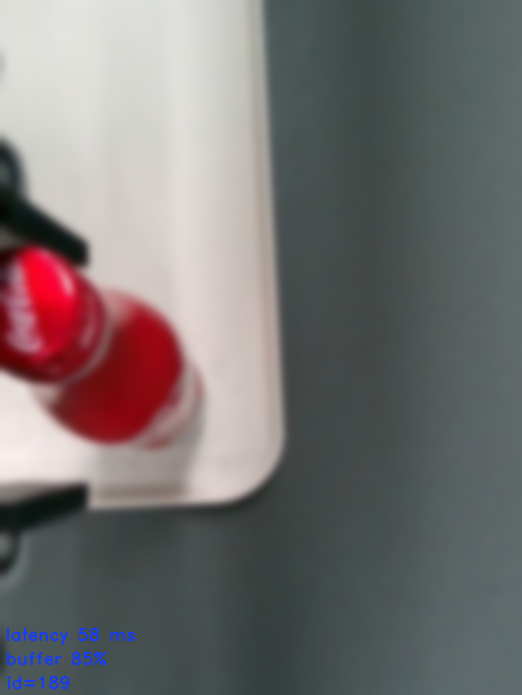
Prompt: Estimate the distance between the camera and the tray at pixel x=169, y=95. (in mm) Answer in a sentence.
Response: As far as I can tell, the tray at pixel x=169, y=95 is 333mm from the camera.

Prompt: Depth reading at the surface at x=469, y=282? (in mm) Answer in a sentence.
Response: Looking through the camera, the surface at x=469, y=282 is about 320mm away.

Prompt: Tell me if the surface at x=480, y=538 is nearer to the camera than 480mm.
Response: yep

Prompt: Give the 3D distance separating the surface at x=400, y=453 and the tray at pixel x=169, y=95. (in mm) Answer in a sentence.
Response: The distance separating the surface at x=400, y=453 and the tray at pixel x=169, y=95 is roughly 232mm.

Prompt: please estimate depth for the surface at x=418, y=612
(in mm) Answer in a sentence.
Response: Seen from the camera, the surface at x=418, y=612 lies at a depth of 289mm.

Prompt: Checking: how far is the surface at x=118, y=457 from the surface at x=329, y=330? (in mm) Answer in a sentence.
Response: The surface at x=118, y=457 and the surface at x=329, y=330 sit about 130mm from each other.

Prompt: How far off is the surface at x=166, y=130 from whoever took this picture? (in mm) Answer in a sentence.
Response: Looking through the camera, the surface at x=166, y=130 is about 330mm away.

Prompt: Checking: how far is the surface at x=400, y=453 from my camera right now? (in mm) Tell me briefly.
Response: Measured from the camera, the surface at x=400, y=453 is 303mm away.

